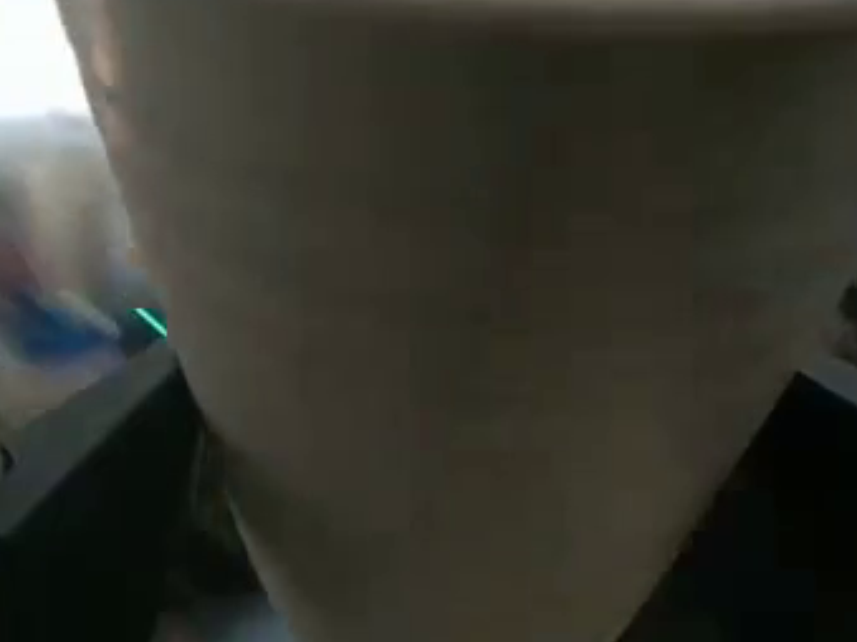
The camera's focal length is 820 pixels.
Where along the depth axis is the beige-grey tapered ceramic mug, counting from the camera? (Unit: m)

About 0.043 meters

